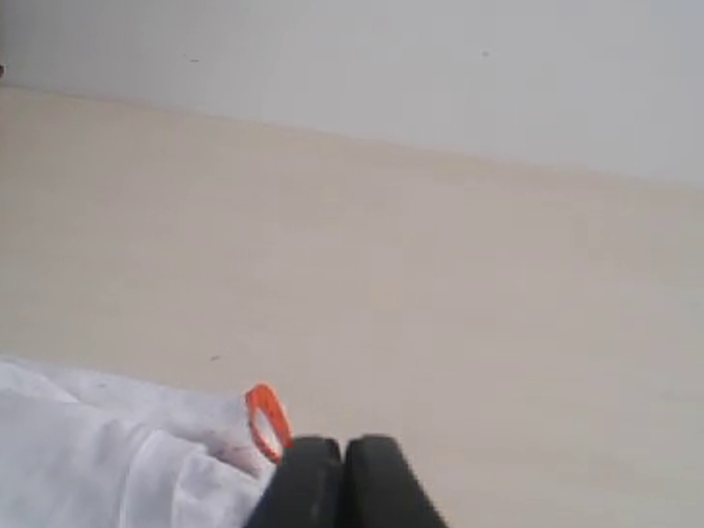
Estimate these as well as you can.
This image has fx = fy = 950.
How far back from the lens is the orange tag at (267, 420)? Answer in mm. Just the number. 421
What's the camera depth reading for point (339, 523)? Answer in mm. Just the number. 97
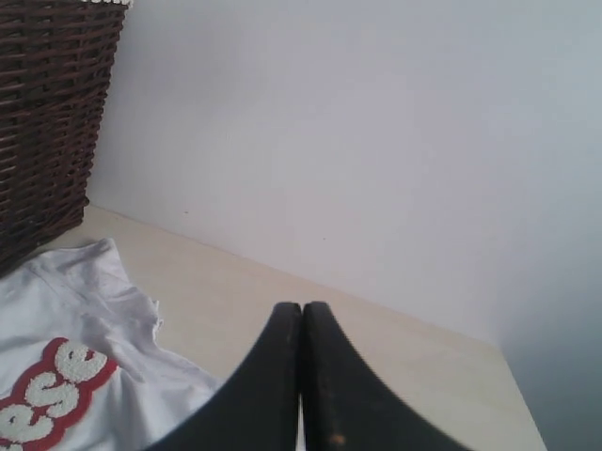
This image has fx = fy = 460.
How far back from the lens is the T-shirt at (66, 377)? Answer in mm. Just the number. 431
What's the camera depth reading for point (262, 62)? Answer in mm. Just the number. 591
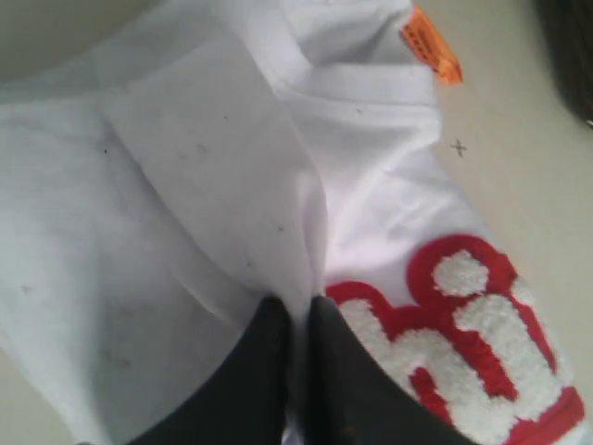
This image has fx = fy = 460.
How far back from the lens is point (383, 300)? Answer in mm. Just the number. 194
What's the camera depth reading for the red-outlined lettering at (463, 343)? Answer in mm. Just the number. 179
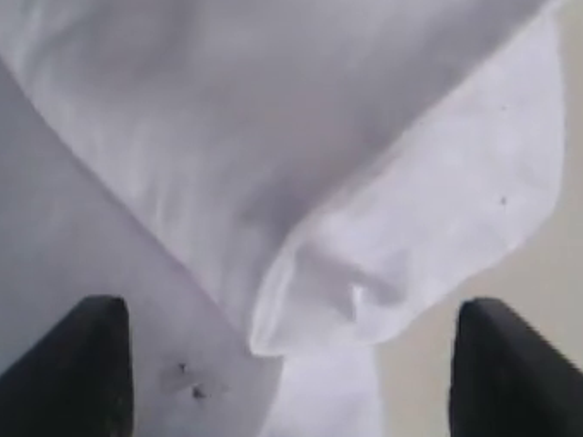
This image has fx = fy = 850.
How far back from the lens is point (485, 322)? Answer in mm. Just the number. 109
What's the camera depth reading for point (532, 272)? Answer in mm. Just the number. 229
